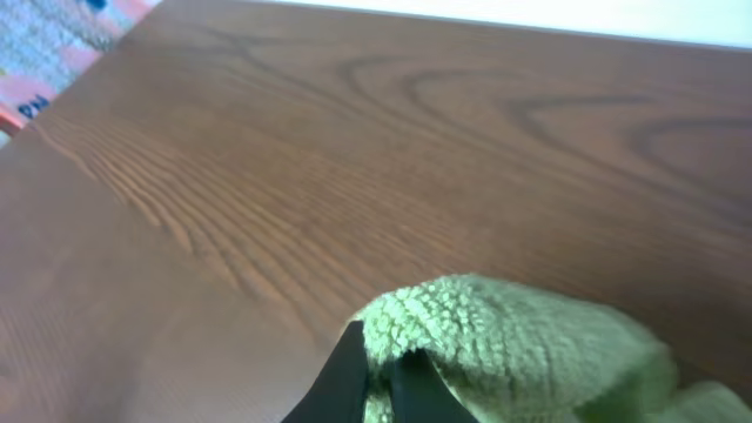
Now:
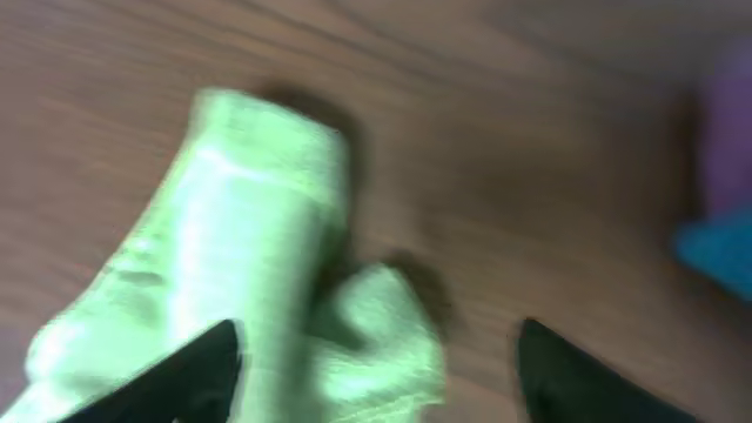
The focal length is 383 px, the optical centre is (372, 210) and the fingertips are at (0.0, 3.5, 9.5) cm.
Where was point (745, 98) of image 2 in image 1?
out of view
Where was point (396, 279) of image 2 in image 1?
[730, 393]
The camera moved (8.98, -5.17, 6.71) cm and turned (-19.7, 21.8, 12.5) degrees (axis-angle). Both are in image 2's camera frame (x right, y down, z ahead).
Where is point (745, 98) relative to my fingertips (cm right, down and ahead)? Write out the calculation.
In image 1: out of view, so can't triangulate
Depth by eye ≈ 17.1 cm
Right of the camera ≈ 16.8 cm
Down from the camera ≈ -5.1 cm
Offset = (right, down, depth) − fingertips = (16.8, -5.1, 17.1) − (0.0, 3.5, 9.5) = (16.8, -8.6, 7.6) cm
Between the fingers? no
